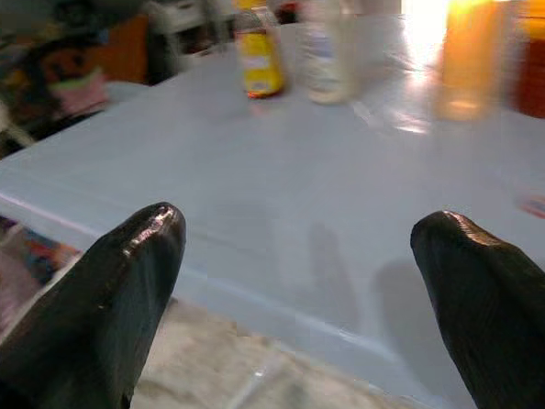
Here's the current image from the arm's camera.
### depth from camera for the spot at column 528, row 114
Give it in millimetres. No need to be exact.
339 millimetres

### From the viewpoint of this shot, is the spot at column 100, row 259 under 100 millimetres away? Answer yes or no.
yes

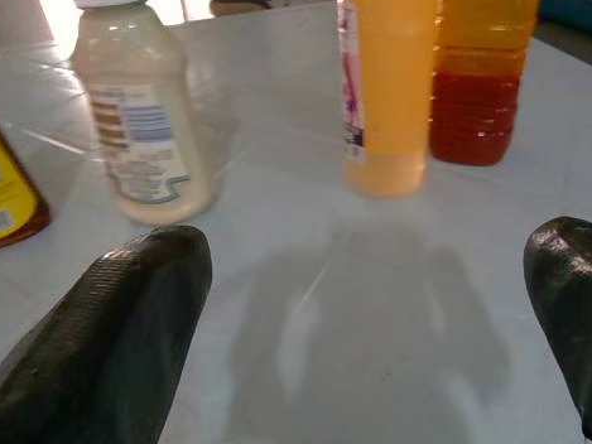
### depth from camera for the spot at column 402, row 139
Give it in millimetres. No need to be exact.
306 millimetres

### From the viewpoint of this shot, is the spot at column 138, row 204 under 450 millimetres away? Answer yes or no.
yes

